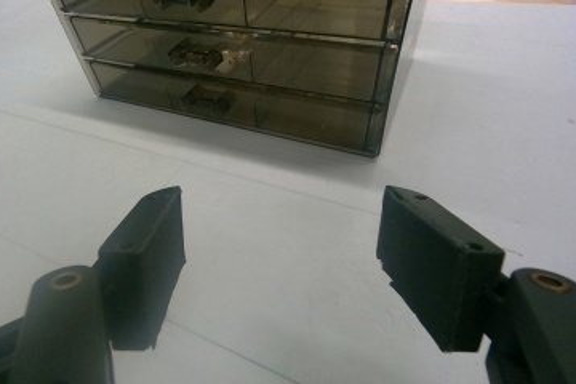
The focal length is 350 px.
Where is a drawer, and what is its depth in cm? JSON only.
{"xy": [311, 64], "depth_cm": 18.8}
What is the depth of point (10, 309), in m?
0.169
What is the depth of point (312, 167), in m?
0.213
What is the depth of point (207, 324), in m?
0.154
